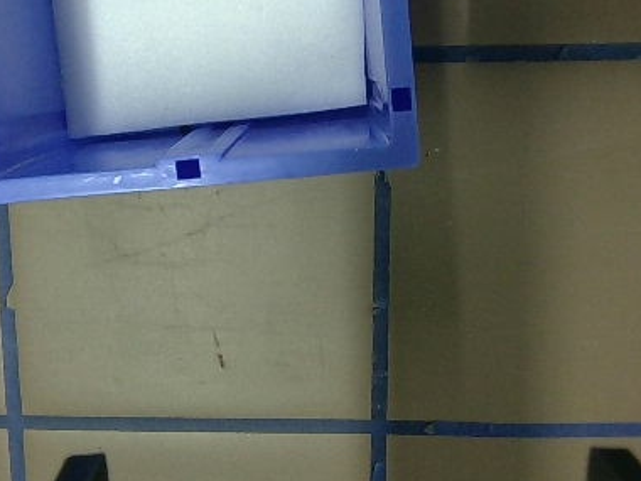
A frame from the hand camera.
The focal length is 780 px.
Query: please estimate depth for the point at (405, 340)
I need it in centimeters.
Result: That's 50.7 cm.
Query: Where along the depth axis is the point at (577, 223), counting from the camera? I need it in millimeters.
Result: Around 487 mm.
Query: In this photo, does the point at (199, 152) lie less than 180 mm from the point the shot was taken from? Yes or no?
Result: no
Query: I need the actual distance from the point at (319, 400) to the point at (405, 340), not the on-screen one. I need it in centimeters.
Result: Around 7.0 cm, point to point.
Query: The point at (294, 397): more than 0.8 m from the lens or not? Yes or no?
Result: no
